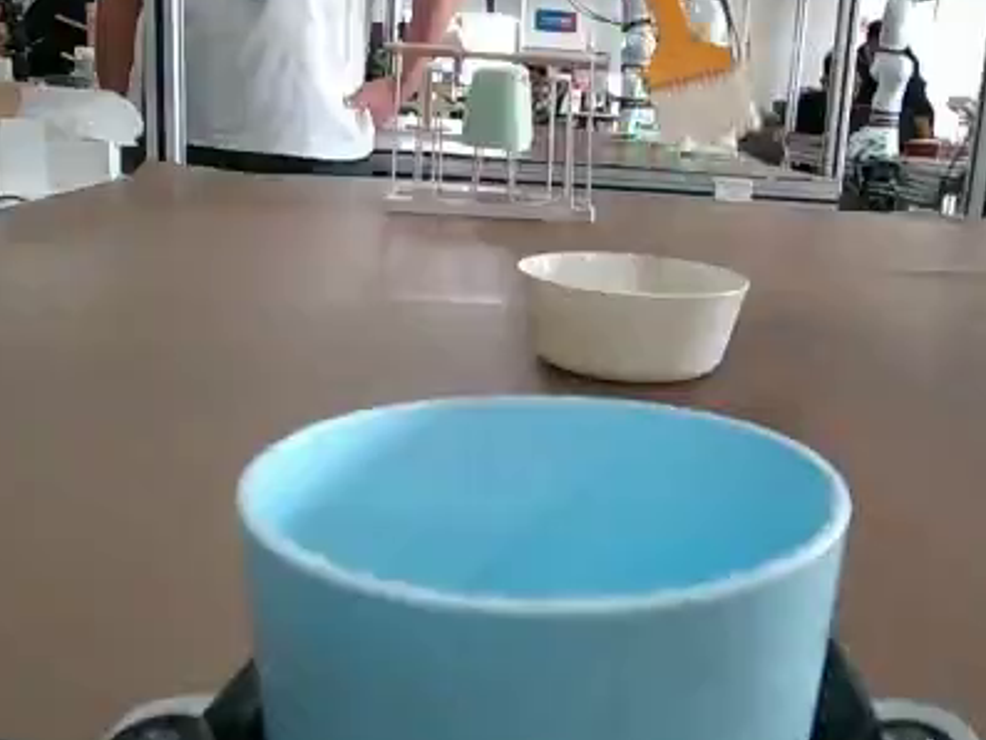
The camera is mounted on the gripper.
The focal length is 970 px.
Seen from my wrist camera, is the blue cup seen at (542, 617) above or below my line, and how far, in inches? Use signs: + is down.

-1.3

